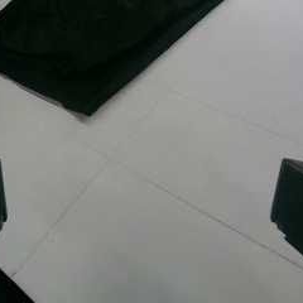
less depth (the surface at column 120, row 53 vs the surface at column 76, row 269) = the surface at column 76, row 269
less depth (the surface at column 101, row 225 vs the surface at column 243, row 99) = the surface at column 101, row 225
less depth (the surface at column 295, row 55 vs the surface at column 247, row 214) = the surface at column 247, row 214
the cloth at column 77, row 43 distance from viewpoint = 272 millimetres
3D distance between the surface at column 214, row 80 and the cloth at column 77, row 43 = 141 millimetres
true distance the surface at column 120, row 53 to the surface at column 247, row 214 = 184 millimetres
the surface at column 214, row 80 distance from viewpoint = 276 millimetres
